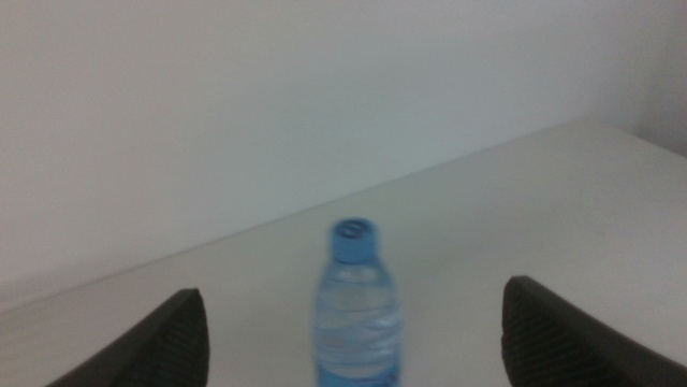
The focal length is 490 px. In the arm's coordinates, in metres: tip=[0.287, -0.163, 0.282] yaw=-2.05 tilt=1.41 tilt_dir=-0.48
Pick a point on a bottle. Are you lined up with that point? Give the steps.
Bottle: pixel (356, 317)
Spot straight below the gripper: below the picture
Gap right in the picture: about 0.002 m
Gap up in the picture: about 0.151 m
Picture right, in the arm's axes = (cos(yaw), sin(yaw)) = (cos(-2.05), sin(-2.05)) = (-0.461, -0.887)
Picture up, in the arm's axes = (-sin(yaw), cos(yaw)) = (0.887, -0.461)
Move = gap right * picture right + gap up * picture up = 0.002 * (-0.461, -0.887) + 0.151 * (0.887, -0.461) = (0.133, -0.071) m
Goal = tip + move = (0.287, -0.163) + (0.133, -0.071) = (0.420, -0.234) m
Length of the move = sqrt(0.133^2 + (-0.071)^2) = 0.151 m
Lined up (within 0.02 m)? 0.151 >= 0.02, so no
